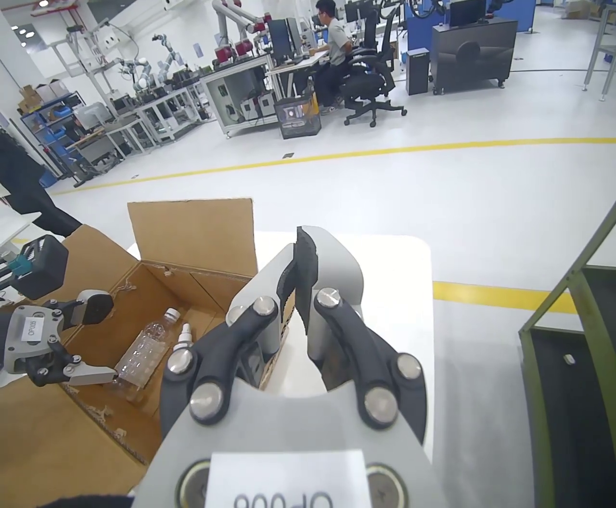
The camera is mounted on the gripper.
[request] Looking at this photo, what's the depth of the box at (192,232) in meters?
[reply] About 0.40 m
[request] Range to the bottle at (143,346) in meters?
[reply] About 0.45 m
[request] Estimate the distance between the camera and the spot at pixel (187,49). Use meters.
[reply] About 4.78 m
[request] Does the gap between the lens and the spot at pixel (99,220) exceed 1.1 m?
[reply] Yes
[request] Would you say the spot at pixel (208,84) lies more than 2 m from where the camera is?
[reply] Yes
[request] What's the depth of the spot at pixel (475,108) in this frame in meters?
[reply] About 2.25 m
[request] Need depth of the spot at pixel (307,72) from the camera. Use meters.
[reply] About 2.73 m
